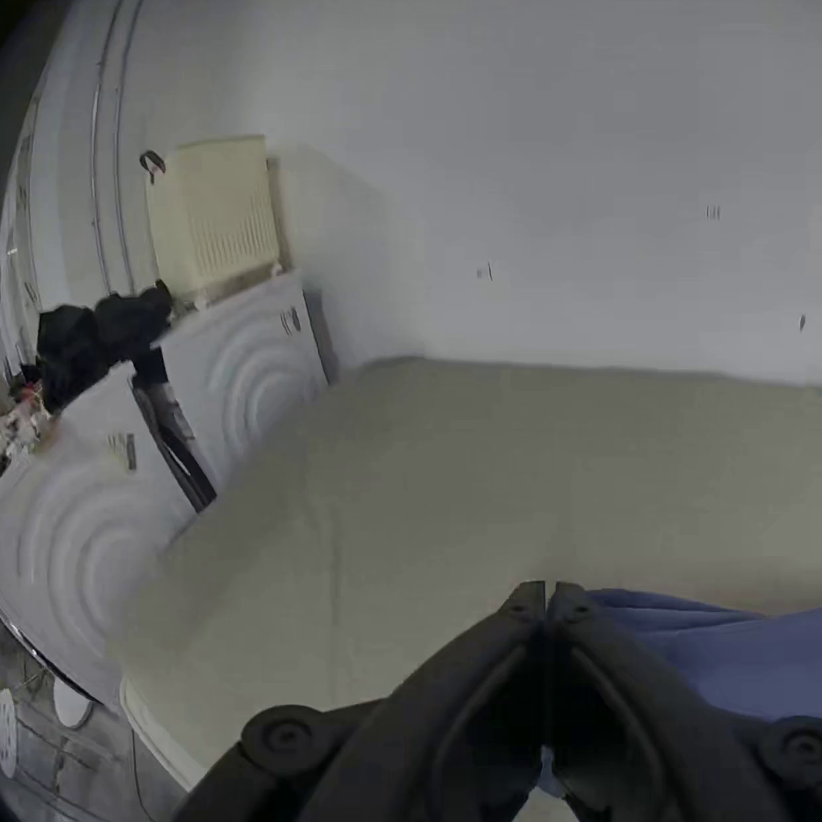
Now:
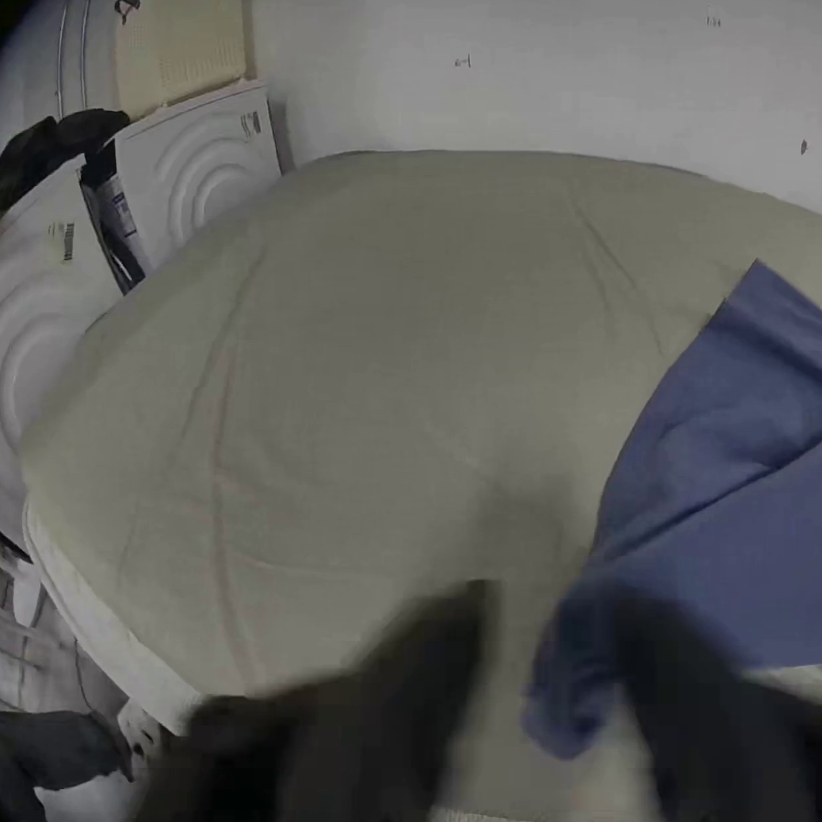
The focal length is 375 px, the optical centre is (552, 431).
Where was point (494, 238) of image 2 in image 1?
[540, 558]
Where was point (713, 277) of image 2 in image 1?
[711, 578]
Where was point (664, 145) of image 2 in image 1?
[676, 347]
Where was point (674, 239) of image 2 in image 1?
[683, 527]
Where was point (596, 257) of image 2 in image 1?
[620, 578]
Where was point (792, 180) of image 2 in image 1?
[795, 356]
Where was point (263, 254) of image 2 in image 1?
[342, 537]
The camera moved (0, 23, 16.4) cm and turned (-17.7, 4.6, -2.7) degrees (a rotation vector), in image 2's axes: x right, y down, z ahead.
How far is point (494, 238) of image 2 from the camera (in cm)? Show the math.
Match in image 1: (540, 558)
Lens distortion: too large to triangulate
Depth ≈ 38.1 cm
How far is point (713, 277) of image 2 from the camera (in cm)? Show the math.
Match in image 1: (711, 578)
Lens distortion: too large to triangulate
Depth ≈ 36.8 cm
